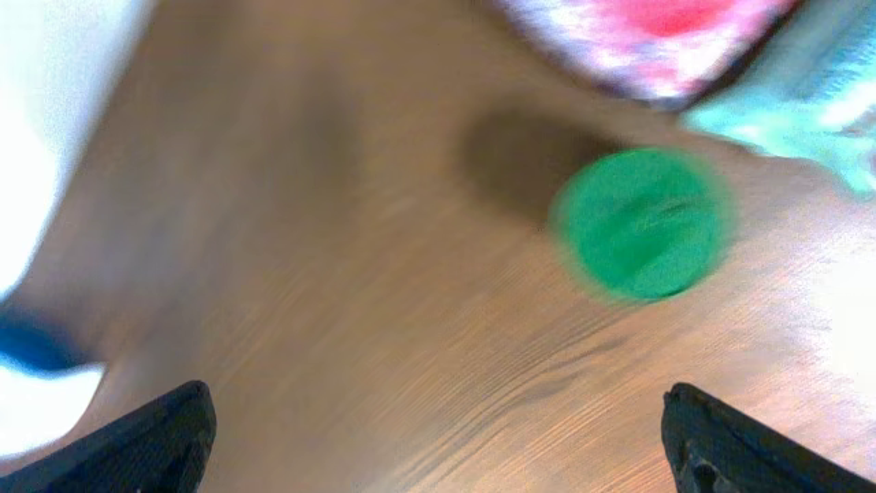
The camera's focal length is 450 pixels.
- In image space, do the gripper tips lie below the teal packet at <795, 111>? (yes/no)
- Yes.
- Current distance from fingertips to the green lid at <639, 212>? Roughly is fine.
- Something like 131 millimeters.
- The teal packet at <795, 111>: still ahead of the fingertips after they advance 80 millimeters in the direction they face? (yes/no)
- Yes.
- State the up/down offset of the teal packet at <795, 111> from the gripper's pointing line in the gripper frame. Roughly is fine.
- Move 45 millimeters up.
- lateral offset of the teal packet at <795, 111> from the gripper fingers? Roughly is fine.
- My estimate is 157 millimeters to the right.
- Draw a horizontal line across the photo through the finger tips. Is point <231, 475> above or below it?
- In the photo, point <231, 475> is below the finger tips.
